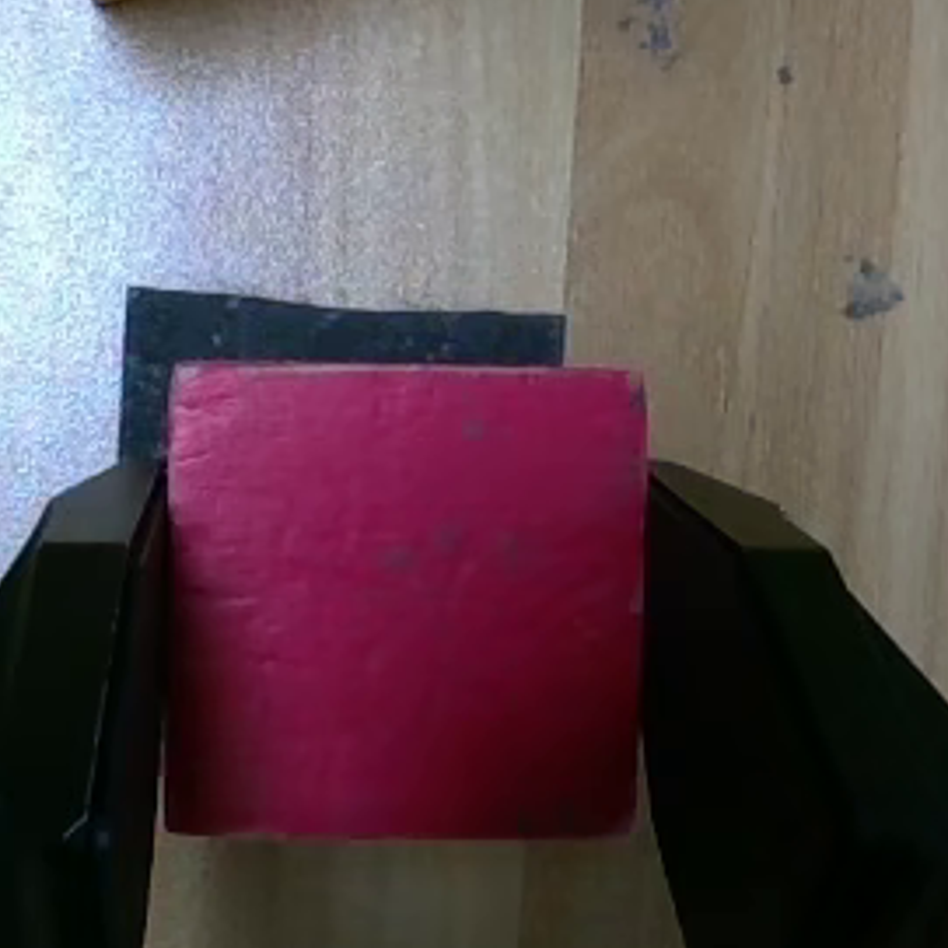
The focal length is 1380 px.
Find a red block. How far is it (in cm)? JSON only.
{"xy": [407, 547], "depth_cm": 11.9}
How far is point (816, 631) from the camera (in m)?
0.097
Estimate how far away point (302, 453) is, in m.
0.119
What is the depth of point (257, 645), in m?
0.120
